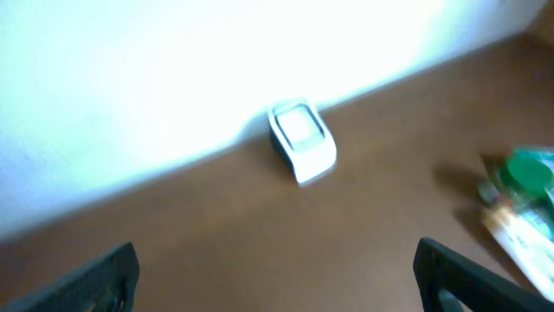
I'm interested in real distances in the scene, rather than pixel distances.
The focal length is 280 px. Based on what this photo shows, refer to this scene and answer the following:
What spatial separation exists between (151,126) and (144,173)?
114 mm

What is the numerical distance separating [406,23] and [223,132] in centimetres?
42.8

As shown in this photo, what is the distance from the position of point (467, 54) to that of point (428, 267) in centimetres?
87.8

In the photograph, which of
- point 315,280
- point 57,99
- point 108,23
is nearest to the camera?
point 108,23

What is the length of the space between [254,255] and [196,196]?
153 millimetres

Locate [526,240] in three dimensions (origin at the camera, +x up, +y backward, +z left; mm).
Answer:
(-125, -418, -373)

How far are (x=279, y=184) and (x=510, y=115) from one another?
550mm

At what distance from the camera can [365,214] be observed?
0.494m

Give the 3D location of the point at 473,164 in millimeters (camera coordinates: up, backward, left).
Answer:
(-15, -552, -386)

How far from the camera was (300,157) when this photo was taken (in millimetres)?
488

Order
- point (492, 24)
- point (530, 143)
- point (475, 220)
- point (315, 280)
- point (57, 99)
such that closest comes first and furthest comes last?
1. point (57, 99)
2. point (315, 280)
3. point (475, 220)
4. point (530, 143)
5. point (492, 24)

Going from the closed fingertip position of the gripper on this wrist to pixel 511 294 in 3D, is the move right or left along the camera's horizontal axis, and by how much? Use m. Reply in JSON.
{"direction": "right", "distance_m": 0.052}

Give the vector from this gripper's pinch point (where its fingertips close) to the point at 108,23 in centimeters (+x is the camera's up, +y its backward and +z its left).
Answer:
(18.9, -23.0, 19.8)

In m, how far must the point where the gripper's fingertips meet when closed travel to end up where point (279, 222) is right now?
0.400

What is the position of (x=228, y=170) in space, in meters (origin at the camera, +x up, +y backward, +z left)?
(-0.026, -0.549, 0.096)

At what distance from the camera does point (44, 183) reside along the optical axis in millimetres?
440

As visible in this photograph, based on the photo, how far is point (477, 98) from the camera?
660 mm

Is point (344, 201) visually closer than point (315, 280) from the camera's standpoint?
No

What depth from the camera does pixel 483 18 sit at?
2.230 ft

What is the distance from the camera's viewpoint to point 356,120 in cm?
62.2

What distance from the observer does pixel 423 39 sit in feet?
2.075

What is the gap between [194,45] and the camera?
39.3 cm

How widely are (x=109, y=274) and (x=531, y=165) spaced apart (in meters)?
0.585

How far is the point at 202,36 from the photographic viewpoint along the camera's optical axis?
389mm

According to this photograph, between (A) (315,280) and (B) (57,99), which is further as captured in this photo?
(A) (315,280)

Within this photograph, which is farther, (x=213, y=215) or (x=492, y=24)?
(x=492, y=24)

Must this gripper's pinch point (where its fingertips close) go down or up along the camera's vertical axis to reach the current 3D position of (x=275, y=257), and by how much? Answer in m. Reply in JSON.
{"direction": "down", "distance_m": 0.129}
